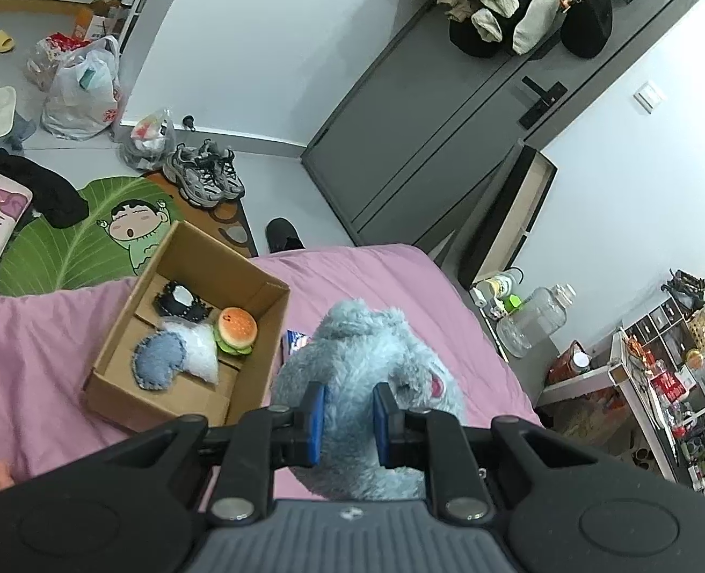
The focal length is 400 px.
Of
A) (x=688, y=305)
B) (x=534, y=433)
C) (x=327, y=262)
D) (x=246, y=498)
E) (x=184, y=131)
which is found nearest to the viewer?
(x=246, y=498)

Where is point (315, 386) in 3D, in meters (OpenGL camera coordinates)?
(-0.012, -0.034, -0.133)

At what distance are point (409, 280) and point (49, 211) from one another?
3.004 ft

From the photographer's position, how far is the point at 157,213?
1.071 metres

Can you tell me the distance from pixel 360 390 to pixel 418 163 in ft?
4.631

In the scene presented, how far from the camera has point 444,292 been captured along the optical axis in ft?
2.715

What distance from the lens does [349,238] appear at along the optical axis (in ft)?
5.422

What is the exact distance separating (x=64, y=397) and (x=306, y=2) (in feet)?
4.298

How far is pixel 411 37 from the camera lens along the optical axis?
137.1 centimetres

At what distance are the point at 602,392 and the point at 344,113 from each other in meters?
1.455

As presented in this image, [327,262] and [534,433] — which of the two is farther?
[327,262]

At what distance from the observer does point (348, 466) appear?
139 mm

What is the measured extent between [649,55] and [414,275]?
3.558 feet

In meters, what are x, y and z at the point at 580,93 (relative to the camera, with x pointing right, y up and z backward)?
(0.731, 0.625, -1.023)

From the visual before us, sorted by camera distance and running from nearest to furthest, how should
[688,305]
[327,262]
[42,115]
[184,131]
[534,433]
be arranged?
[534,433]
[327,262]
[688,305]
[42,115]
[184,131]

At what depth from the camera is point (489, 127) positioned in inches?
48.97

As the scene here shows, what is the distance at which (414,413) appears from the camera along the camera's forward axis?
4.27 inches

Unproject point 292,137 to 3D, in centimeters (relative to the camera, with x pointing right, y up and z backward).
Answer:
(-26.3, 65.6, -166.2)

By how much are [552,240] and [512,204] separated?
0.370 m

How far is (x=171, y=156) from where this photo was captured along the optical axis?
1.140m

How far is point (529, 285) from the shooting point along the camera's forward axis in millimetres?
1235

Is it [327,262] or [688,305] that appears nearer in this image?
[327,262]

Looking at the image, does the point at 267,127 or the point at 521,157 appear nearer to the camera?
the point at 521,157
